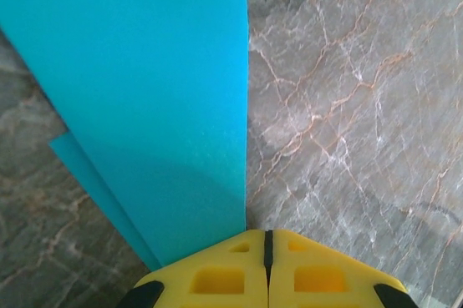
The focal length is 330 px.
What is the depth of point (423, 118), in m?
0.156
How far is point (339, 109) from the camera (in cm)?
10.9
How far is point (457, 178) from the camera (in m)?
0.210
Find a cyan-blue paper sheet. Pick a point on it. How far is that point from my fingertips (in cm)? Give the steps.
Where the fingertips would meet: pixel (267, 247), depth ≈ 9.4 cm
Cyan-blue paper sheet: pixel (125, 17), depth ≈ 5.8 cm
Forward = object depth − fingertip depth = 5.8 − 9.4 = -3.6 cm
Right of the fingertips ≈ -2.5 cm
Down from the fingertips ≈ -5.4 cm
Total distance = √(forward² + right² + down²) = √((-3.6)² + (-2.5)² + (-5.4)²) = 7.0 cm
